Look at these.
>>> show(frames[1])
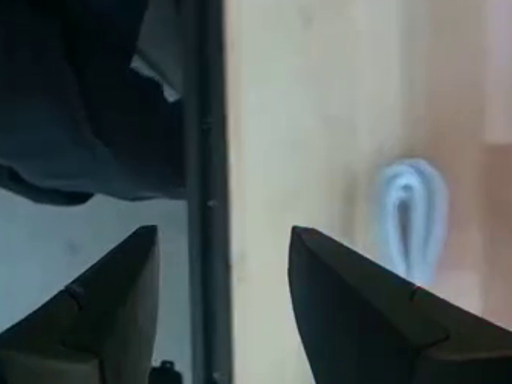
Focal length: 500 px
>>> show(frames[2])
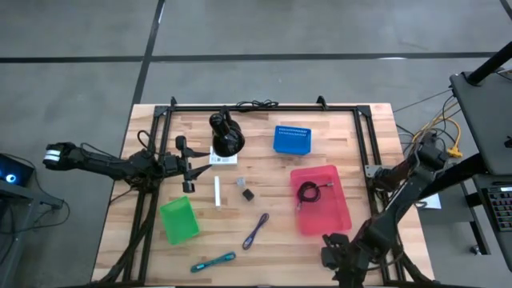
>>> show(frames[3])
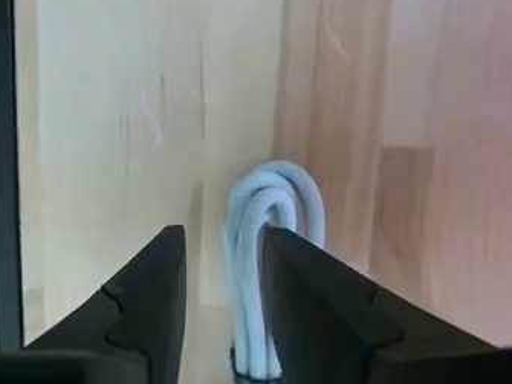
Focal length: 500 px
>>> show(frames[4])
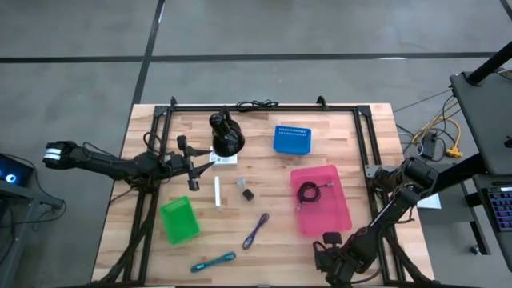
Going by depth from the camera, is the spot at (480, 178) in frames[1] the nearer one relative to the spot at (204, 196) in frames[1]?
Yes
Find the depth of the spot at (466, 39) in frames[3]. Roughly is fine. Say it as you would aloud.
One hundred twenty millimetres
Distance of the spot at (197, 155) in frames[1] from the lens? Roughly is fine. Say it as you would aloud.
Two hundred fourteen millimetres
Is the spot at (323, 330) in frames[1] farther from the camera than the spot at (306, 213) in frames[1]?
No
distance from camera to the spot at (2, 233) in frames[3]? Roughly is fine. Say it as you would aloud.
One hundred thirty-four millimetres
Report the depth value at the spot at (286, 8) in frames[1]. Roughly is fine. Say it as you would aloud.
One hundred ninety-eight millimetres
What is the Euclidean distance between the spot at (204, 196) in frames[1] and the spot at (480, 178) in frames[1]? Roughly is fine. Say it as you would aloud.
One hundred six millimetres
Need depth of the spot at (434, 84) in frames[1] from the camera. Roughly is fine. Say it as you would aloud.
One hundred eighty-seven millimetres
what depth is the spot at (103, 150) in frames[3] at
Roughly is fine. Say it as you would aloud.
One hundred twenty-nine millimetres
